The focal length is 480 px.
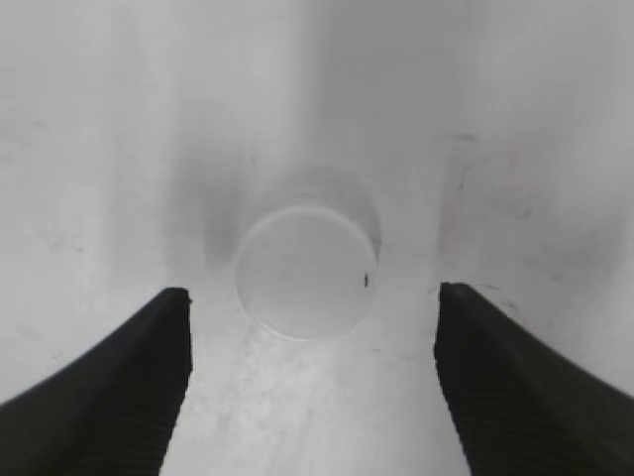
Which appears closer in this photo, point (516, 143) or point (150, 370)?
point (150, 370)

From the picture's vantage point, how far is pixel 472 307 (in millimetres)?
103

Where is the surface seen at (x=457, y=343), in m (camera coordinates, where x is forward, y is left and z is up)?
(0.107, -0.030, -0.027)

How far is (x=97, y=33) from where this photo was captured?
5.36 inches

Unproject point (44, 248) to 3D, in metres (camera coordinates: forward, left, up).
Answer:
(0.151, 0.085, -0.009)

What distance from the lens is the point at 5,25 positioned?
0.447 ft

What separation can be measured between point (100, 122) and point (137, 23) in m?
0.03

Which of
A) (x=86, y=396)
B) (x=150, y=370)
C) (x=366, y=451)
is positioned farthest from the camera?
(x=366, y=451)

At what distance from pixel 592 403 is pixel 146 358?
0.248 ft

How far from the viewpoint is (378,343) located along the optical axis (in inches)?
6.09

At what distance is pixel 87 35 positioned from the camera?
0.447 ft

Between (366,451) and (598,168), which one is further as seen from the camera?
(366,451)

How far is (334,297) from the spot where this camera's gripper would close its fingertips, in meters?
0.03

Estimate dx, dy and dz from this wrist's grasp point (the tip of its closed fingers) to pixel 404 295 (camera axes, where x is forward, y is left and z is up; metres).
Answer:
(0.030, -0.028, 0.002)

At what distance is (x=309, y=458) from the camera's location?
6.46 inches

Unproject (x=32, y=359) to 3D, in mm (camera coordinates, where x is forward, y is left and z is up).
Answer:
(159, 93, -45)

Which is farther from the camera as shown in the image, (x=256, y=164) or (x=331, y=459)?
(x=331, y=459)

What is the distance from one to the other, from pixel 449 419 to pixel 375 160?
3.48 inches

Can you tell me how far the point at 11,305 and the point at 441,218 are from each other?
0.450 feet

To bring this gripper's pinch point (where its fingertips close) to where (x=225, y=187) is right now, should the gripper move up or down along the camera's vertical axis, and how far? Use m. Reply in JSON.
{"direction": "up", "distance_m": 0.035}

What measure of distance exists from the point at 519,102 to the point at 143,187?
4.40 inches

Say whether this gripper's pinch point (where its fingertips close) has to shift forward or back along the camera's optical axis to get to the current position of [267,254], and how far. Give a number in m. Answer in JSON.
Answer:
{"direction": "forward", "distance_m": 0.028}

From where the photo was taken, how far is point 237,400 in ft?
0.53

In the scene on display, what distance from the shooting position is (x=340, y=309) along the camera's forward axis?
0.15m

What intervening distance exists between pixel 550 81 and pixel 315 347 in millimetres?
104

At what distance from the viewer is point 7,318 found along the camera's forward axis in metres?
0.16

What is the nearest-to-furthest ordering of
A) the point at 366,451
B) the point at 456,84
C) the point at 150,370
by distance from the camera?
the point at 150,370 < the point at 456,84 < the point at 366,451
